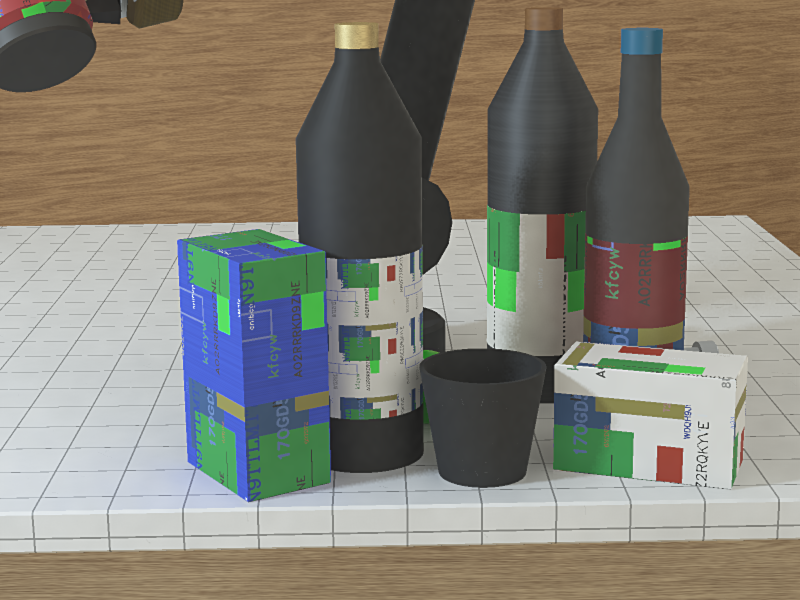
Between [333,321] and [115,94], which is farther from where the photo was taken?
[115,94]

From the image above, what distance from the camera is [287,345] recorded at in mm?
1013

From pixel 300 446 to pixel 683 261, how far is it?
31.7 cm

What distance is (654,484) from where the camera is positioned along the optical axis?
1.046 metres

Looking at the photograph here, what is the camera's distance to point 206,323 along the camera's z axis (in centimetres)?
103.6

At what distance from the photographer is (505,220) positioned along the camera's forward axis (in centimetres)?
119.9

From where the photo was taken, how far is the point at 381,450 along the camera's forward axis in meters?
1.071

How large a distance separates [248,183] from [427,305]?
237.3 cm

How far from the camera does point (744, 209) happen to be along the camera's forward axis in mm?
4607

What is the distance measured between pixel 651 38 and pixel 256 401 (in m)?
0.383

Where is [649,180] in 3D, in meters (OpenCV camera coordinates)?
(0.180, -0.086, 1.091)

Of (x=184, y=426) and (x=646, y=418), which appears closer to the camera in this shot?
(x=646, y=418)

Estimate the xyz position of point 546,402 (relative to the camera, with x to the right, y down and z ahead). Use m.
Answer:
(0.118, 0.083, 1.222)

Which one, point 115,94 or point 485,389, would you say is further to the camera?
point 115,94

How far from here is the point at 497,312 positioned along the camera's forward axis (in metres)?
1.224

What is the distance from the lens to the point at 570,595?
117.92 inches

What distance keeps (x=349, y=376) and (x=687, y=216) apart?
279mm
